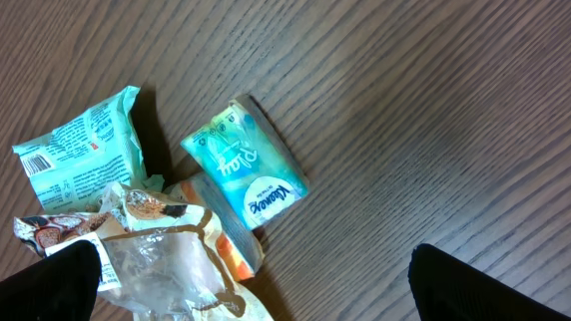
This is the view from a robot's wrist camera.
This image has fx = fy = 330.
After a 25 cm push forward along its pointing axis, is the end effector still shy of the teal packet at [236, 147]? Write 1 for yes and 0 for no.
0

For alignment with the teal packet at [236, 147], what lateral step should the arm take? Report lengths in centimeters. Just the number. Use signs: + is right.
-1.3

